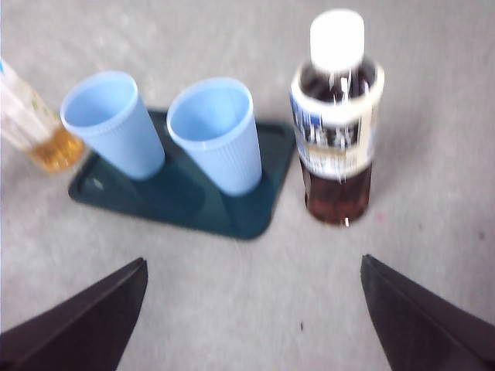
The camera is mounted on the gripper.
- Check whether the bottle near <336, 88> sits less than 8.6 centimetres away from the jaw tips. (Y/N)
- N
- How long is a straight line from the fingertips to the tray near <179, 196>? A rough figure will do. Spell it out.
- Thirty centimetres
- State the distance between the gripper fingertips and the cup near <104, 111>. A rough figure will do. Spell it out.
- Thirty-five centimetres
